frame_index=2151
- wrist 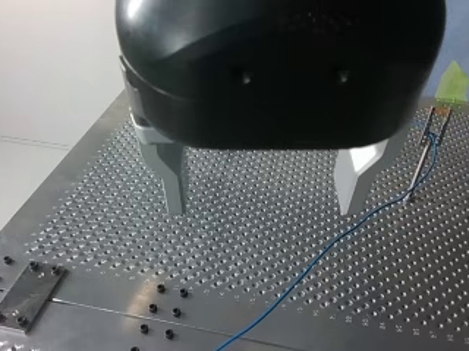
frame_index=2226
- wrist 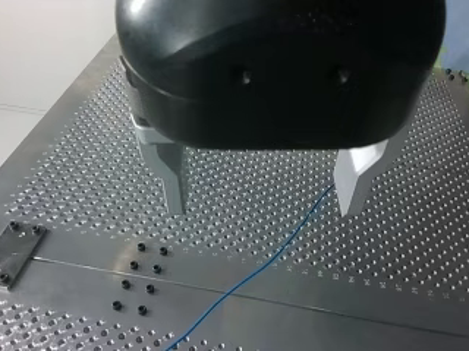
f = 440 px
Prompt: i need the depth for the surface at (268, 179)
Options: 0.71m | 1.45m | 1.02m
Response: 0.71m

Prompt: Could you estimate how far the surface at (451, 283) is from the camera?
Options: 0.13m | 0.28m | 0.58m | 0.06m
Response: 0.58m

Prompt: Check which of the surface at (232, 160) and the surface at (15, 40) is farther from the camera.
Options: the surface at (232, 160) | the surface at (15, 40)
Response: the surface at (15, 40)

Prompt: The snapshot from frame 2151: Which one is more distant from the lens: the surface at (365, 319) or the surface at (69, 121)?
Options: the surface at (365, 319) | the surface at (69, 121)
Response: the surface at (69, 121)

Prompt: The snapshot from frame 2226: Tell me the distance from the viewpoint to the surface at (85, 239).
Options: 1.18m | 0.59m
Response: 0.59m

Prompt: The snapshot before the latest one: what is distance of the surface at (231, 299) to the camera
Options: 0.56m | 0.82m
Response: 0.56m

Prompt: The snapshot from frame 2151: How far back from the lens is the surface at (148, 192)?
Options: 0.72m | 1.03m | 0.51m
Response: 0.72m

